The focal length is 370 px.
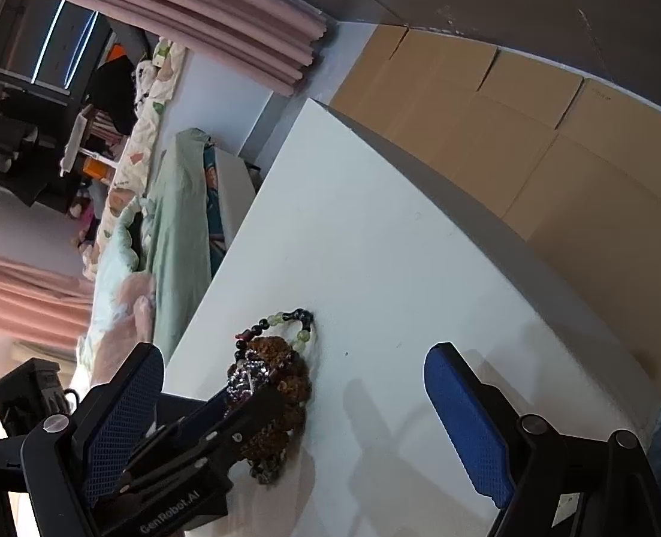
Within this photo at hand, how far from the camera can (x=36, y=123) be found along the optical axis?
6.428 feet

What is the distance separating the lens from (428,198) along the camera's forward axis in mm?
169

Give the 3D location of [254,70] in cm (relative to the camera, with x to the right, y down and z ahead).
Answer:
(-30.7, -83.9, 138.2)

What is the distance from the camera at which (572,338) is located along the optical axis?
0.346 ft

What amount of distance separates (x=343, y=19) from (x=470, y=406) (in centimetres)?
170.3

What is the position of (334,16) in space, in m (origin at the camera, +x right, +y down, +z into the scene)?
(0.046, -1.120, 1.376)

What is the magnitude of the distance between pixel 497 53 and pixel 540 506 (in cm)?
87.9

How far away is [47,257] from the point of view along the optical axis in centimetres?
186.3

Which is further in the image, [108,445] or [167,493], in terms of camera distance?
[167,493]

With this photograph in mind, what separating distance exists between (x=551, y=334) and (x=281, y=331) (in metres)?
0.172

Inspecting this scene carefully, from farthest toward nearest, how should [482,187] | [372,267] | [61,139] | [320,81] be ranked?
[61,139] → [320,81] → [482,187] → [372,267]

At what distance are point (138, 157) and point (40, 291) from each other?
1045 mm

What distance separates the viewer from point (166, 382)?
0.472 meters

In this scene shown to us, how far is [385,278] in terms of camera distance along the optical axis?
182mm

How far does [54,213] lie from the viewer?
2197mm

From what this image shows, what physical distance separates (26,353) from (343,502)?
9.343 ft

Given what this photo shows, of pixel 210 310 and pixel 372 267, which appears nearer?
pixel 372 267

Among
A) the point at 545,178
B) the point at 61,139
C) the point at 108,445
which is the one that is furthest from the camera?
the point at 61,139

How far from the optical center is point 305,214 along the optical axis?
10.72 inches

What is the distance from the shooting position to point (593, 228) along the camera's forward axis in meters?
0.456

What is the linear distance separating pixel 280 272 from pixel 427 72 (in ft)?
2.763

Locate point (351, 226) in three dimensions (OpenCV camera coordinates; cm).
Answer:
(1.3, -2.5, 21.7)
